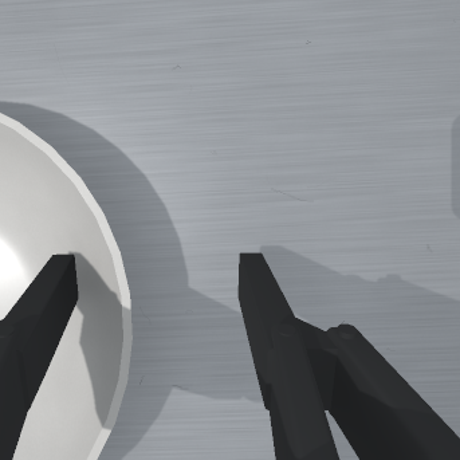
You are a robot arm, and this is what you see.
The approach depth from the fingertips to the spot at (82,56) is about 4.7 cm.
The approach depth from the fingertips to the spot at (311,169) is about 2.8 cm.
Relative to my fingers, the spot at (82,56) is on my left.
